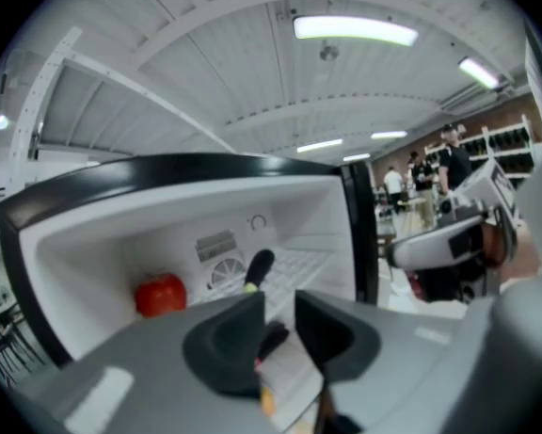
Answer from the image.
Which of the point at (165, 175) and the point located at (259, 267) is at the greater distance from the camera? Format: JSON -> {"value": "point located at (259, 267)"}
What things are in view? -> A white compartment with a black frame, a round red item, a dark elongated item, gripper fingers, ceiling lights and some people in the background.
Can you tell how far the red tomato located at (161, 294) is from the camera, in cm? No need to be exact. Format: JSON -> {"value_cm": 16}
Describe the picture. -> A gripper faces an open white compartment holding a red round item and a dark long one, in a large bright room with people in the background.
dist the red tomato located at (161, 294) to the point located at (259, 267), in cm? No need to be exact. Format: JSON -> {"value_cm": 16}
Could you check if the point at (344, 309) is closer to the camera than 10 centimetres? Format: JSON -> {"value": true}
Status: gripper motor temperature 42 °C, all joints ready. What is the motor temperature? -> 42 °C
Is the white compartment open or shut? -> The white compartment is open.
